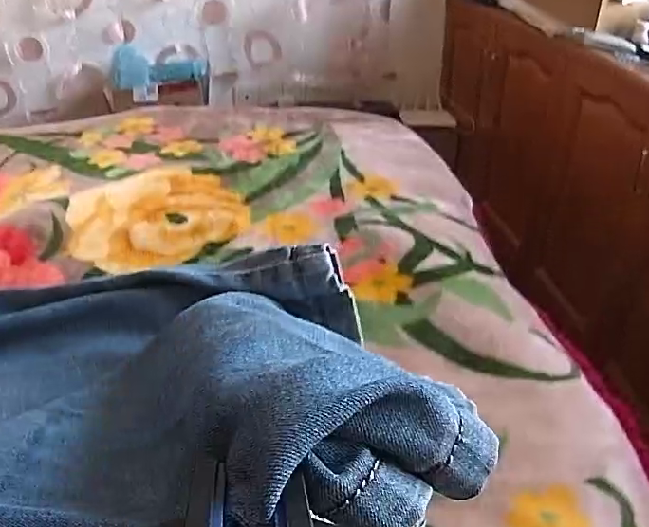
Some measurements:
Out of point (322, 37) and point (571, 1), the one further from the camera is point (322, 37).
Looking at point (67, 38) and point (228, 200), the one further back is point (67, 38).
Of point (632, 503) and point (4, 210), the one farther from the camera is point (4, 210).
